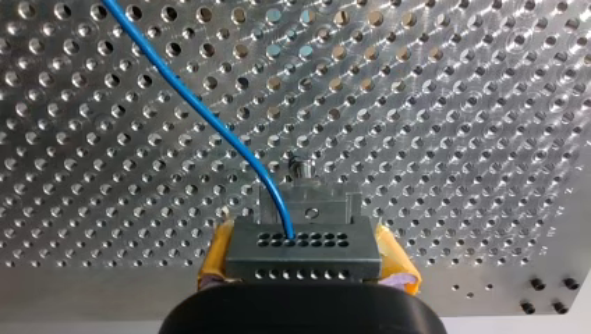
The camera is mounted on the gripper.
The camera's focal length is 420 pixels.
Prompt: which one is more distant the grey connector at (304,241) or the perforated table at (452,105)
Answer in a sentence.
Response: The more distant is the perforated table.

Prompt: Please determine whether the spot at pixel (574,166) is closer to the camera than the spot at pixel (21,92). (Y/N)
Response: N

Prompt: What's the distance to the spot at pixel (20,212) from the camera position? No need to be exact. Answer in a sentence.
Response: It's roughly 31 cm from the lens.

Prompt: How far from the camera would you say the spot at pixel (247,226) is? No need to be exact. Tell me briefly.
Response: Approximately 13 cm.

Prompt: Looking at this photo, would you say the spot at pixel (453,209) is nearer to the camera than the spot at pixel (326,70)? (Y/N)
Response: N

